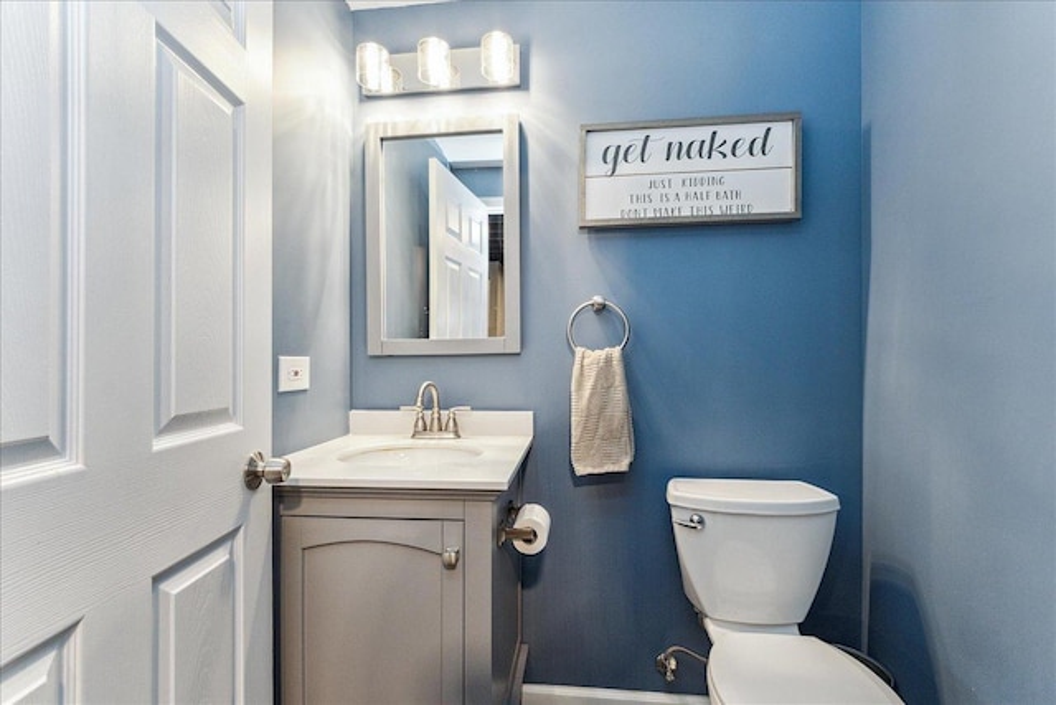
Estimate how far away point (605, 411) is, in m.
1.430
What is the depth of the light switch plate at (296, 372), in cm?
126.0
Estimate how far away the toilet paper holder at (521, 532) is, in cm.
115.0
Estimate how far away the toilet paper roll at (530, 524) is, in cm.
119.8
